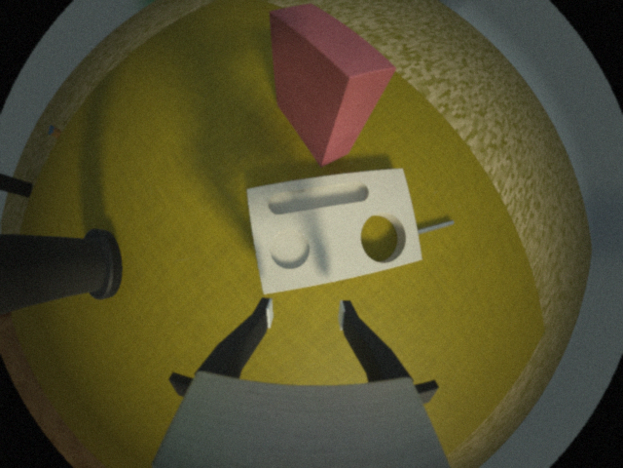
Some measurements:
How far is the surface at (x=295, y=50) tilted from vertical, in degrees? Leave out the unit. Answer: 0
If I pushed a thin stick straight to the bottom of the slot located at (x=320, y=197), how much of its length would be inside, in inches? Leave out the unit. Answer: 0.4
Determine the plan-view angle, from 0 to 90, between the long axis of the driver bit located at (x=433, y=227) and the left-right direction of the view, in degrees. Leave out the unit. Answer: 12
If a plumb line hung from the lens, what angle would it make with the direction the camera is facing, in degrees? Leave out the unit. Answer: 6
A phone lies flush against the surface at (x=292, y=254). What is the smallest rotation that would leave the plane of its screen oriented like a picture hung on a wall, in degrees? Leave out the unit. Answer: 90
